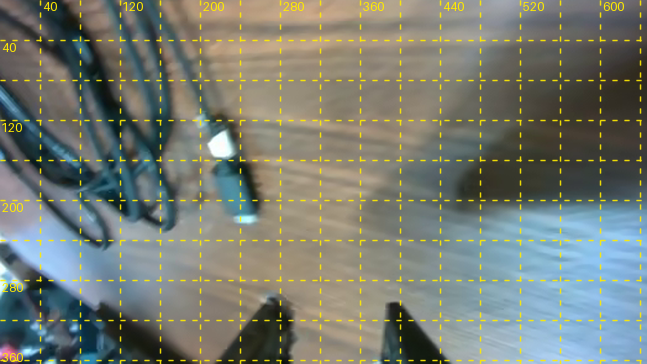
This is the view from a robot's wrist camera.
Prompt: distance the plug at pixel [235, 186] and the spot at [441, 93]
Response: 0.086 m

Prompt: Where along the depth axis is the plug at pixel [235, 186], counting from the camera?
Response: 0.146 m

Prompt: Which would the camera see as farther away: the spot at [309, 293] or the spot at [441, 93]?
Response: The spot at [309, 293]

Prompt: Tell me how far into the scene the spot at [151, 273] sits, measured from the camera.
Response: 0.305 m

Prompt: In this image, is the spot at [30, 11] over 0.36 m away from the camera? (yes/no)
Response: No

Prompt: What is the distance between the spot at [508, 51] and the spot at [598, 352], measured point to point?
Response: 0.083 m

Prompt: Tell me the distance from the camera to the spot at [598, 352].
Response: 0.100 m

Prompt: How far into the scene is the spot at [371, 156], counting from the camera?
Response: 0.106 m

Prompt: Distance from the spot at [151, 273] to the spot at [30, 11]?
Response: 0.196 m

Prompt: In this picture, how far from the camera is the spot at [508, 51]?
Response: 0.071 m

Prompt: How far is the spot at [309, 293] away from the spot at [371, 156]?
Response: 0.089 m

